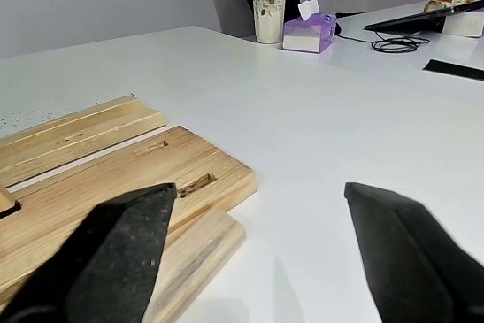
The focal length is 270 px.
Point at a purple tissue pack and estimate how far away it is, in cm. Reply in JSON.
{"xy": [311, 35], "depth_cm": 61.5}
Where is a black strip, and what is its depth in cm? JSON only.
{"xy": [439, 66], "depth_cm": 53.4}
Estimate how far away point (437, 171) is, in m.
0.279
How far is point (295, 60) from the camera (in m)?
0.595
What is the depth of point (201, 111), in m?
0.403
